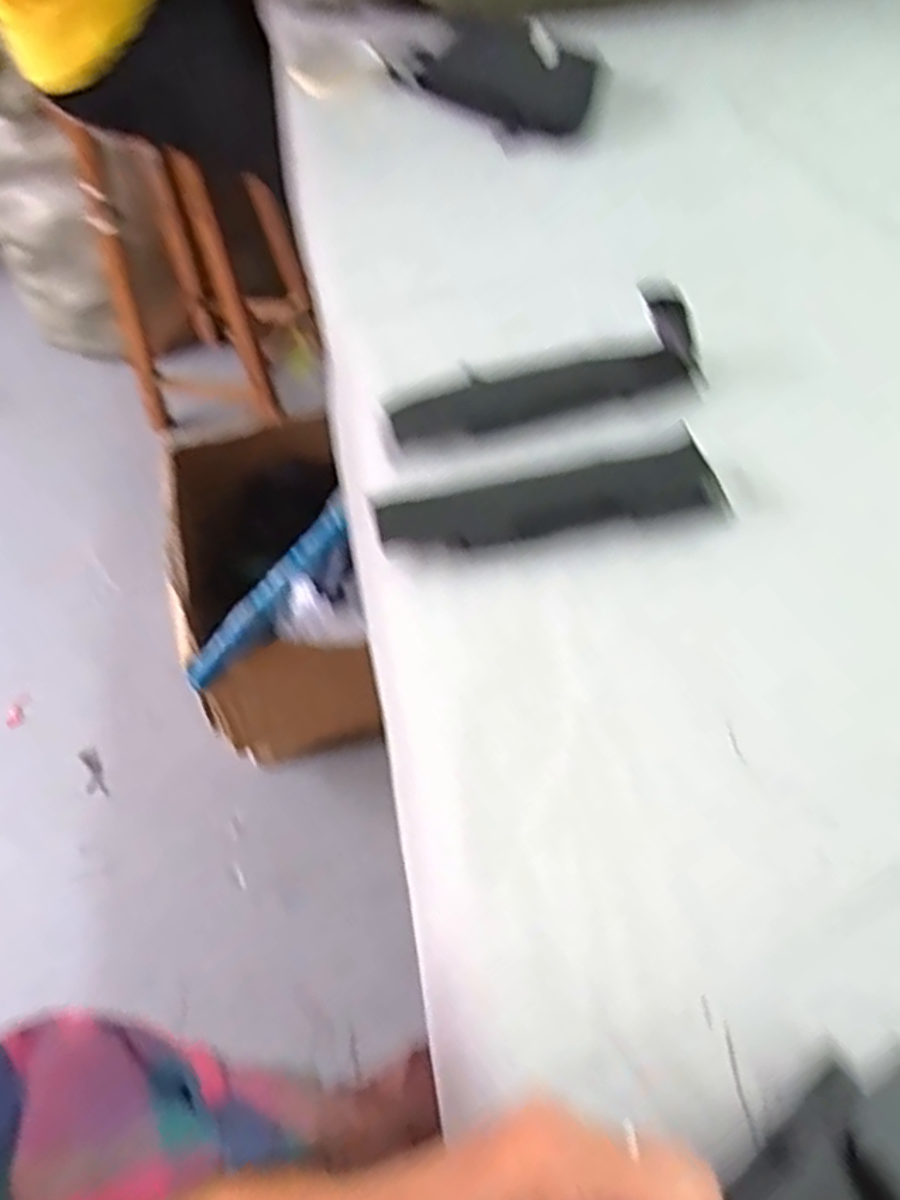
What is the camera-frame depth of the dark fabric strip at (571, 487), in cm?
49.6
